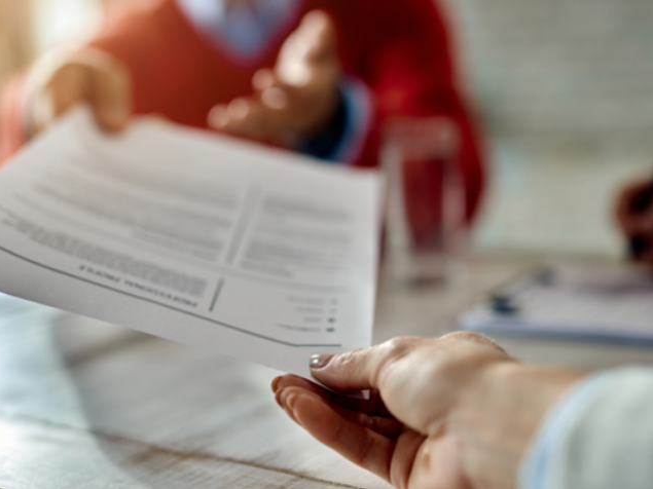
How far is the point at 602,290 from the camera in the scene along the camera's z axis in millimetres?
575

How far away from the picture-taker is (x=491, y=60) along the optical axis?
304cm

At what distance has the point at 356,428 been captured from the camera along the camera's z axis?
234 mm

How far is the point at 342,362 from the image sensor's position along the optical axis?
235mm

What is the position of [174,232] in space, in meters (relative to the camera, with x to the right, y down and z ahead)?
(-0.09, -0.01, 0.37)

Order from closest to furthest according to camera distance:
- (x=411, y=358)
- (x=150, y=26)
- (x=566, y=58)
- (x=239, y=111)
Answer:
(x=411, y=358) → (x=239, y=111) → (x=150, y=26) → (x=566, y=58)

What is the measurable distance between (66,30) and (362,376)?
125 inches

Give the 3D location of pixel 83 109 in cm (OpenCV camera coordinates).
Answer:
(-23, -13, 56)

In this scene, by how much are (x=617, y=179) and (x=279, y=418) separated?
2834 mm

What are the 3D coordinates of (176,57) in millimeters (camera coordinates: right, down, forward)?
(-305, -381, 1200)

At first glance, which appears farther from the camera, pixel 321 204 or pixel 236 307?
pixel 321 204

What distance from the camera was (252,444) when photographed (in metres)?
0.29

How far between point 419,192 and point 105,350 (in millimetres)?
374

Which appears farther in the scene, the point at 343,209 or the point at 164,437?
the point at 343,209

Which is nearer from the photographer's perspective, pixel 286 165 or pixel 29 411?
pixel 29 411

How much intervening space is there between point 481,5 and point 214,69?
2.23 m

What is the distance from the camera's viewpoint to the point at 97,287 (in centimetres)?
27

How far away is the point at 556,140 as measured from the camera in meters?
3.01

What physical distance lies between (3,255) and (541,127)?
3081 millimetres

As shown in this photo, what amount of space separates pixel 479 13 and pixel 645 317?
287cm

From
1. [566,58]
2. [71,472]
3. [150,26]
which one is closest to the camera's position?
[71,472]

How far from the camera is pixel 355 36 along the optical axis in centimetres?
121

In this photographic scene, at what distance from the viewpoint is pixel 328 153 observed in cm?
91
